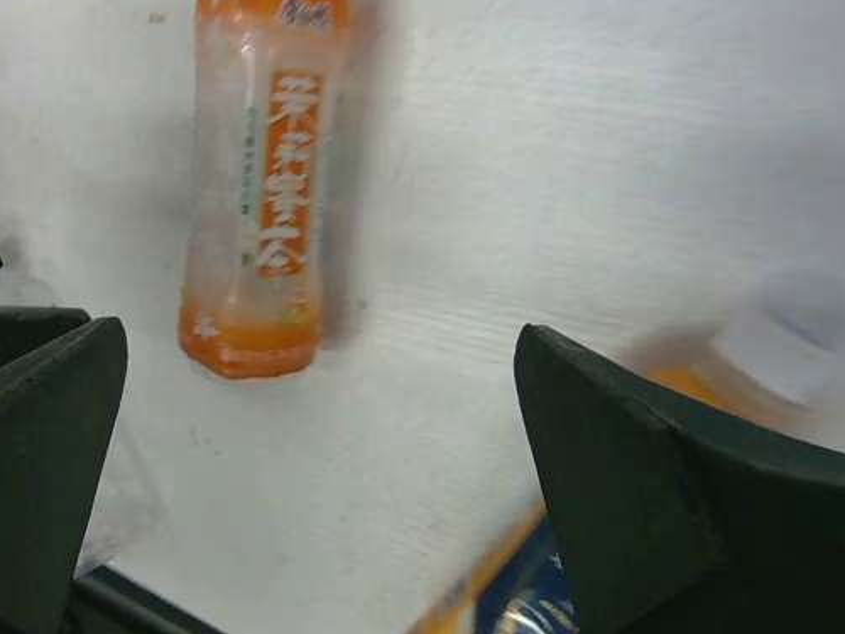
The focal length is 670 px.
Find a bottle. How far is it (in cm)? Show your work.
Location: (274, 10)
Edges: (196, 109), (329, 117)
Size in the image = √((329 - 196)² + (117 - 109)²) = 133 px
Real size ≈ 5.4 cm
Depth = focal length · real size / size in the image = 670 · 5.4 / 133 = 27.2 cm
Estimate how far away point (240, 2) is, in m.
0.25
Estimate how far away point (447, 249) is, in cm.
28.9
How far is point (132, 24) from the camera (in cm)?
35.7
